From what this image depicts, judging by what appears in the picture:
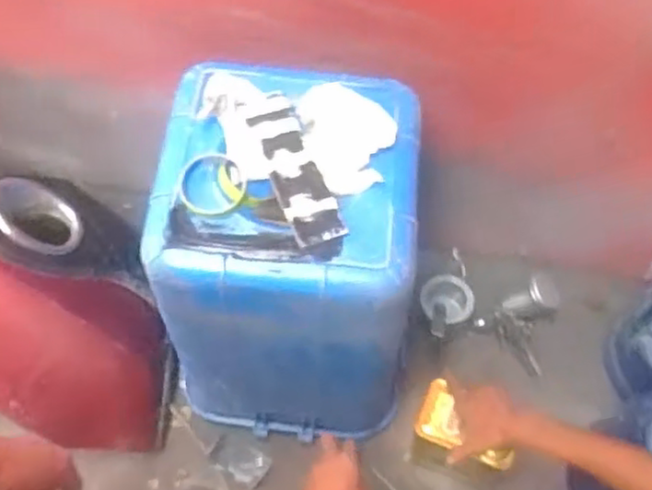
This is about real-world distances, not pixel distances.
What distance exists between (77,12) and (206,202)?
47.7 centimetres

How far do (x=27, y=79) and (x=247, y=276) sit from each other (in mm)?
681

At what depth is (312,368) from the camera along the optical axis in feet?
3.466

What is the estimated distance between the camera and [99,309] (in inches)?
47.82

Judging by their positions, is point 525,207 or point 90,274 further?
point 525,207

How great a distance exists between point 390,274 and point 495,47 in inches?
17.98

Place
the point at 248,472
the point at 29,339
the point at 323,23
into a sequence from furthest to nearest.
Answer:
the point at 248,472, the point at 29,339, the point at 323,23

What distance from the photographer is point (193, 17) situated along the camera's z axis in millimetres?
1052

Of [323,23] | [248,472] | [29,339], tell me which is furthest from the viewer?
[248,472]

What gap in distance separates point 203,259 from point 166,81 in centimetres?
48.1

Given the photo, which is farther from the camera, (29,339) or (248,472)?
(248,472)

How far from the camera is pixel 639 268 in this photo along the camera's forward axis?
1410 millimetres

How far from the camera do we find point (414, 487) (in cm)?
129.1

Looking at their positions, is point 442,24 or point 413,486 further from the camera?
point 413,486

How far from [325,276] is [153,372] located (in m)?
0.657

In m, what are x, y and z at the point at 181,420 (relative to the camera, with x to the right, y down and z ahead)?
(-0.278, 0.338, 1.318)

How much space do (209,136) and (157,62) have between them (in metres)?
0.335

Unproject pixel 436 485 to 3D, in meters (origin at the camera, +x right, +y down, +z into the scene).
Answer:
(0.207, 0.453, 1.286)

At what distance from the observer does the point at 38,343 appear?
115.3 centimetres

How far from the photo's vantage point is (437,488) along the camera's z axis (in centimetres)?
128.3

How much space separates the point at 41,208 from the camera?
3.903 ft

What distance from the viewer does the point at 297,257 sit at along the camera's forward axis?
82.5 cm

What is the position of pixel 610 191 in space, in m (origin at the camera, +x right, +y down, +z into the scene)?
(0.540, -0.102, 1.301)
